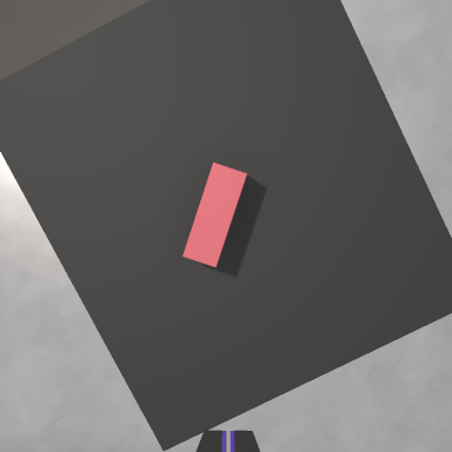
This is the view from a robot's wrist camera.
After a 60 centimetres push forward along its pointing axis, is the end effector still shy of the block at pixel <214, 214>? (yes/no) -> no
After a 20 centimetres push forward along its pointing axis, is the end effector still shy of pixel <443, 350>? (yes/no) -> yes
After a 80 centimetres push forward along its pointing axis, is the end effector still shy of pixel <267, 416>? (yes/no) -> no
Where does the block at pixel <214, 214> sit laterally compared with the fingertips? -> left 1.3 centimetres
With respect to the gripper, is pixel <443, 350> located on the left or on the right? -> right
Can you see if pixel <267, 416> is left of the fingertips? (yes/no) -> no
